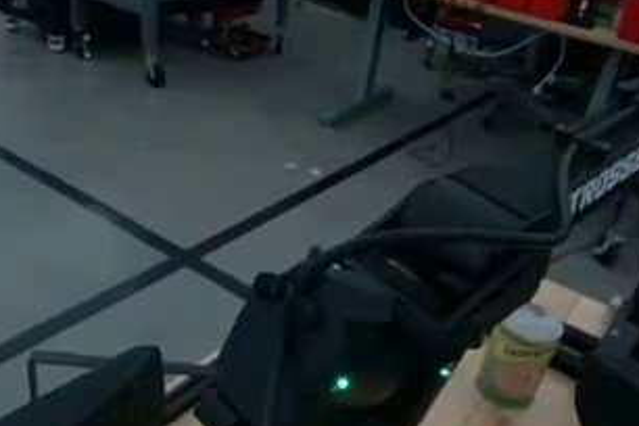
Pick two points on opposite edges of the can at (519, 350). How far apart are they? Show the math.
Physical span ≈ 11.4 cm
Endpoints: (496, 401), (540, 307)
Apparent span = sqrt((540 - 496)^2 + (401 - 307)^2) = 104 px
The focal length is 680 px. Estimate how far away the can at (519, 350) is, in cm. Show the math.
Depth = focal length * physical span / apparent span = 680 * 11.4 / 104 = 74.5 cm
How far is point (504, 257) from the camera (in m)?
0.324
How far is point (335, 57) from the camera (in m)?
4.643
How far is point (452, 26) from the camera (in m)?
3.724
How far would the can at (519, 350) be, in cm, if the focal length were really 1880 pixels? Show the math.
Depth = focal length * physical span / apparent span = 1880 * 11.4 / 104 = 206.1 cm
